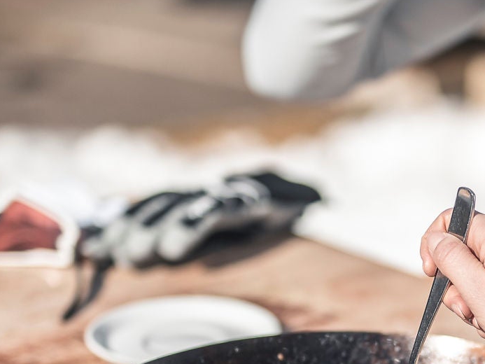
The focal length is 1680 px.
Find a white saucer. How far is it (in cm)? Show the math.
Pixel: (174, 326)
Endpoints: (85, 338), (273, 313)
Size in the image = √((273 − 85)² + (338 − 313)²) = 190 px
Actual size ≈ 12.7 cm
Distance from the camera = focal length × actual size / size in the image = 1680 × 12.7 / 190 = 112.3 cm
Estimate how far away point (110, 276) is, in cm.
122.0
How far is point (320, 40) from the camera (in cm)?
129.1
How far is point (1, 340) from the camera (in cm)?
110.7
